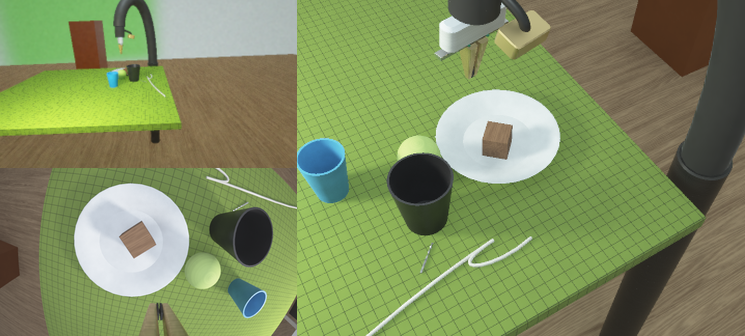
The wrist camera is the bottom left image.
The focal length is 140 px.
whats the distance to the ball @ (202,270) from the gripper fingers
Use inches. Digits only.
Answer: 4.8
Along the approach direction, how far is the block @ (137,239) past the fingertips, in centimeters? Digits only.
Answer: 10.5
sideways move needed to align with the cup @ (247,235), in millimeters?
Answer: right by 175
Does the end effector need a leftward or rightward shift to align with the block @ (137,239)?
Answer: left
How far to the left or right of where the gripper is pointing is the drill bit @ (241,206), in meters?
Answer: right by 0.185
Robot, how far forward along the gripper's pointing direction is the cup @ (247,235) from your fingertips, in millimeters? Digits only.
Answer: 119
